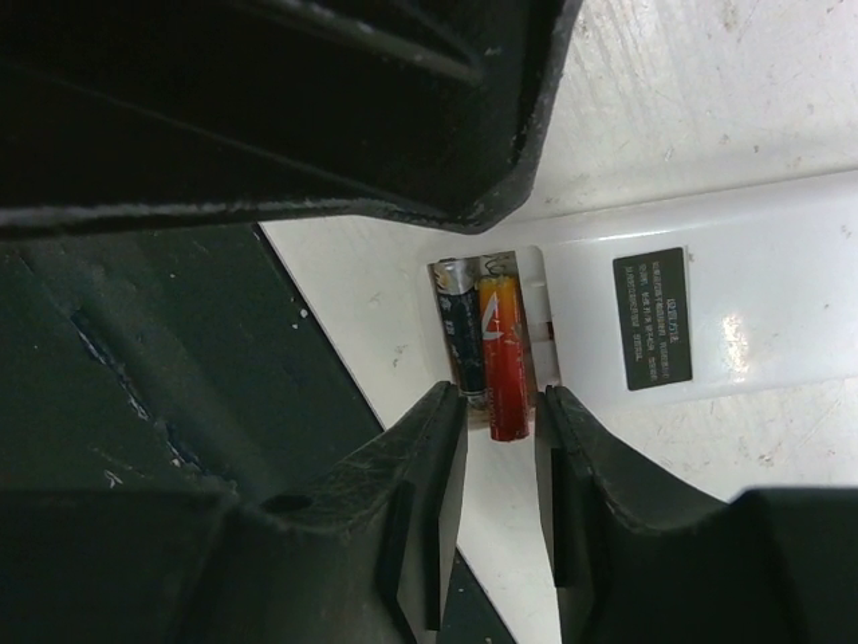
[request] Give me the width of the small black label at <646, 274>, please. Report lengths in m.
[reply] 0.017 m.
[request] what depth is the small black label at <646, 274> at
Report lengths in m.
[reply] 0.141 m.
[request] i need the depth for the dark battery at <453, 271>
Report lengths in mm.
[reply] 143 mm.
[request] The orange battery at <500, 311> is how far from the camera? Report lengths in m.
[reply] 0.144 m.
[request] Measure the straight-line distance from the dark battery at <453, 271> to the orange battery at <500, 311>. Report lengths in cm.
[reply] 1.5 cm.
